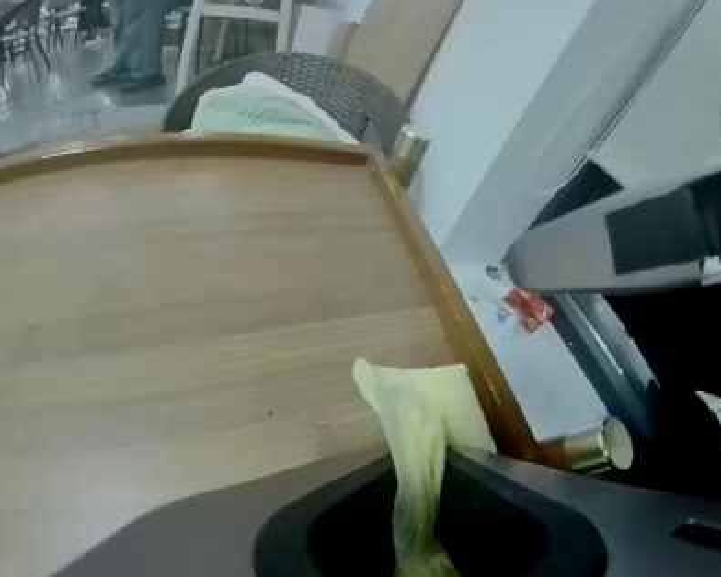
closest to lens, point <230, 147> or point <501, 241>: Point <230, 147>.
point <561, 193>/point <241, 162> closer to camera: Point <241, 162>.
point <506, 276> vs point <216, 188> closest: Point <216, 188>.
